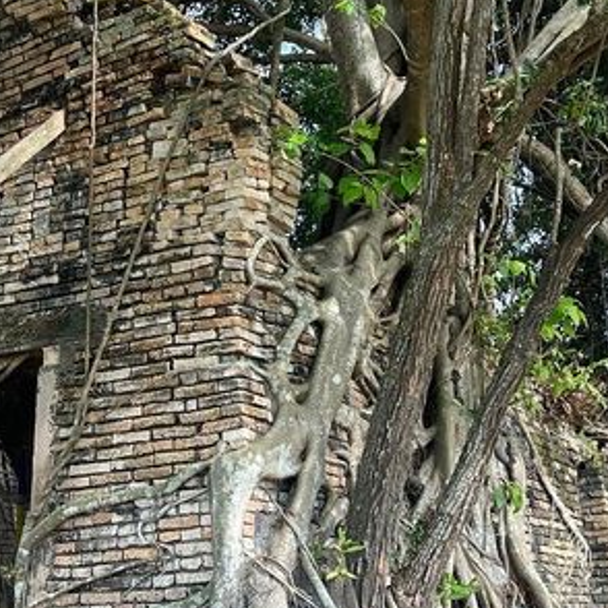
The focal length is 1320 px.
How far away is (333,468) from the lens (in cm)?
695

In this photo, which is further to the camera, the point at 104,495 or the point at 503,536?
the point at 503,536

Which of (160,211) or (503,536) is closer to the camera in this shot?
(160,211)

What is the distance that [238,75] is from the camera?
715 centimetres

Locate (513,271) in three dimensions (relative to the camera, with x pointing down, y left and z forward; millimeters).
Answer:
(-206, -1335, 8505)

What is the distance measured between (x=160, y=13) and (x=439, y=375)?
267cm

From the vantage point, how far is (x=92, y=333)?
6960mm

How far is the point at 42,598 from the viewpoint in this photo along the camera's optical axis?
6.60m

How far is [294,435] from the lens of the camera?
6.62 m

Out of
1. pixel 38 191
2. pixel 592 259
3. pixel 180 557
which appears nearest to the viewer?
pixel 180 557

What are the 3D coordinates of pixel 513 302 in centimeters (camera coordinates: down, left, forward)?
(-1, -152, 967)

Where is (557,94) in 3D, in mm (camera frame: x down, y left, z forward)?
(-1532, -1841, 9705)

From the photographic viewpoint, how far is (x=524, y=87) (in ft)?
22.3

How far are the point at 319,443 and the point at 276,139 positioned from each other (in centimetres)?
167

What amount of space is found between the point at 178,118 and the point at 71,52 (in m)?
0.99

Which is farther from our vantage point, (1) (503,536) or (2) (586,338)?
(2) (586,338)

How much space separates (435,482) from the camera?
7.70m

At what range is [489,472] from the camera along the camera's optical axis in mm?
8206

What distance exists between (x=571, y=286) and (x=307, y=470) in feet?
24.8

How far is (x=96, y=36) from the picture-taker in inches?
292

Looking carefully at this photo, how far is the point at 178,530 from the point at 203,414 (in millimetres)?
576

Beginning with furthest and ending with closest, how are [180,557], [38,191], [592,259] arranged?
[592,259], [38,191], [180,557]

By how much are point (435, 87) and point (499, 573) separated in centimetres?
340
